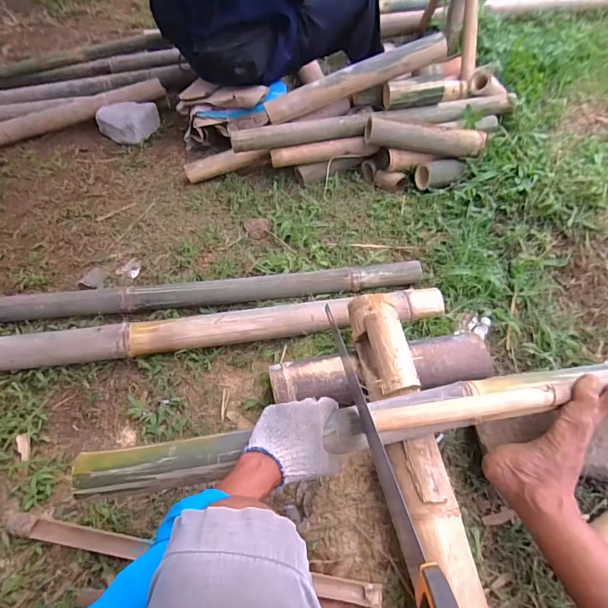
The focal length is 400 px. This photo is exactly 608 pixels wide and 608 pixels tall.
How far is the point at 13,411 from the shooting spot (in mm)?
845

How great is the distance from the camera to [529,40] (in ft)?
4.954

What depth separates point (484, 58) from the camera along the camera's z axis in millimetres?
1453

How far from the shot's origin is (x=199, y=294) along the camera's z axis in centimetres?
100.4

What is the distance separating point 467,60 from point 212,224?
98.5 centimetres

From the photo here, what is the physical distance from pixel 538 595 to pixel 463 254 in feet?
2.286

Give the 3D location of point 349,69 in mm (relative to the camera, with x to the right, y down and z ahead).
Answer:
(131, -676, 1164)

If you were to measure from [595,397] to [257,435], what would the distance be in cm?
49.9

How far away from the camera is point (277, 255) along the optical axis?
1084mm

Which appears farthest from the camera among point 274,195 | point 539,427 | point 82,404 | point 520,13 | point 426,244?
point 520,13

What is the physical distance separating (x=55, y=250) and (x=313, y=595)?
1.189 m

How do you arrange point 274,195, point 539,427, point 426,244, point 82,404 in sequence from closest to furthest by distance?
point 539,427 < point 82,404 < point 426,244 < point 274,195

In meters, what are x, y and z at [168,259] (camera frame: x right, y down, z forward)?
(-0.378, -0.125, 1.120)

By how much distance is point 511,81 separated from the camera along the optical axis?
136.7 centimetres

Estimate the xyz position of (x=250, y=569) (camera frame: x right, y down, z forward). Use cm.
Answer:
(-3.4, 16.9, 25.8)

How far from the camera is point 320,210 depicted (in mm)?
1213

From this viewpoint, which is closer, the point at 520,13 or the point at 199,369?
the point at 199,369

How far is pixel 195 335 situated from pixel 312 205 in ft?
1.840

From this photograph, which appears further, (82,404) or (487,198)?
(487,198)

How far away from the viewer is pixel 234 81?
130.8cm

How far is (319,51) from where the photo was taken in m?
1.402

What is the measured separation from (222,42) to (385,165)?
0.606 m

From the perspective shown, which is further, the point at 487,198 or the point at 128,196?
the point at 128,196
